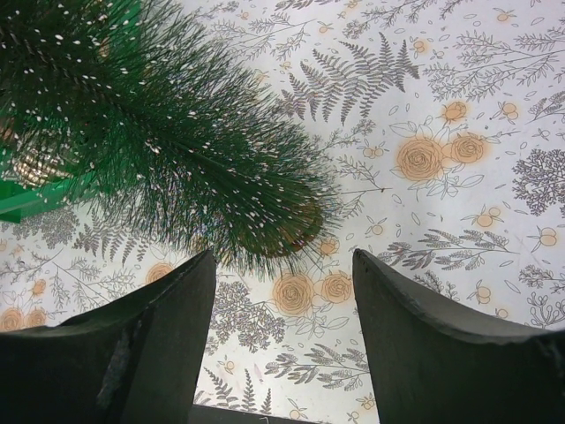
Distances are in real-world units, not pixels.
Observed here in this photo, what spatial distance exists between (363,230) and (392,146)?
0.086 m

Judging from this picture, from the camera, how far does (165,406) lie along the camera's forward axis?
89 millimetres

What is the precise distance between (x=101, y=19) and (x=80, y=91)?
31 millimetres

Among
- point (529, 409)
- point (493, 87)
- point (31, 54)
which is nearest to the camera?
point (529, 409)

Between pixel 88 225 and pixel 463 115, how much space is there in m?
0.430

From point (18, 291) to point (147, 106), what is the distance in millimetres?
403

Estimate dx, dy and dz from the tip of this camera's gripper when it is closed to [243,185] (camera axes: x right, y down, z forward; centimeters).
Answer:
(-2.3, -3.7, 5.2)

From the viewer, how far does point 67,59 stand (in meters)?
0.145

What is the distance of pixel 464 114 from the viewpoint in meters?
0.319

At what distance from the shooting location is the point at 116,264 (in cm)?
39.1

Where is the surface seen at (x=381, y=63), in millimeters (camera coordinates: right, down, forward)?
(99, -158, 356)

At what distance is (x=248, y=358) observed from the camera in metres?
0.323

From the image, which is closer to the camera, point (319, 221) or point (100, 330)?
point (100, 330)

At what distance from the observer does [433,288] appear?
29.2cm

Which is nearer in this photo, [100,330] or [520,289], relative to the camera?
[100,330]

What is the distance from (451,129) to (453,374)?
307mm

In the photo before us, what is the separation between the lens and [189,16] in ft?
1.489

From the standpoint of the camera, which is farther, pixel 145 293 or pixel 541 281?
pixel 541 281

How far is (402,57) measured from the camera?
0.351m

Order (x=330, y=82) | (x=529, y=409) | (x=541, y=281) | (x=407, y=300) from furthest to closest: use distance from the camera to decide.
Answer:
1. (x=330, y=82)
2. (x=541, y=281)
3. (x=407, y=300)
4. (x=529, y=409)

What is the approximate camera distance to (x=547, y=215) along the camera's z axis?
0.280 metres

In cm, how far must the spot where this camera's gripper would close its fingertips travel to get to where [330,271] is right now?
17.9

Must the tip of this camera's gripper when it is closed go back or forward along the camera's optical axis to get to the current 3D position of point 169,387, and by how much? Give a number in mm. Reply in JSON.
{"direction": "back", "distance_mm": 58}

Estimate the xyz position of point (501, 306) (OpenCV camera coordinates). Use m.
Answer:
(0.173, 0.072, 0.274)

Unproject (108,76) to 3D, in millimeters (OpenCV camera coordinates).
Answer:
(-79, -62, 152)

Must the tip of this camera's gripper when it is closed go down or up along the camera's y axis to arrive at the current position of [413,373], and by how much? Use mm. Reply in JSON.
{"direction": "down", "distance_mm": 17}

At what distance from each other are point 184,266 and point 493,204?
27.6 centimetres
